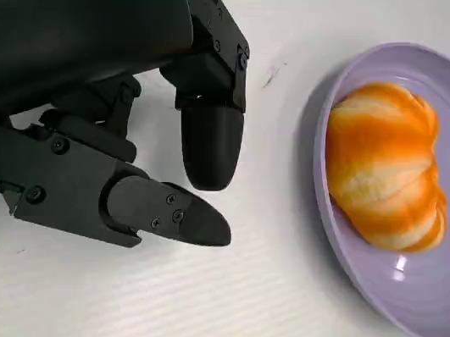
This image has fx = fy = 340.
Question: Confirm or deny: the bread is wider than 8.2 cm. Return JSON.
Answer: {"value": false}

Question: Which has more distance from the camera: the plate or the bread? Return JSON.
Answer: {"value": "plate"}

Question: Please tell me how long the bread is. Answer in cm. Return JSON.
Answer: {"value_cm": 9.9}

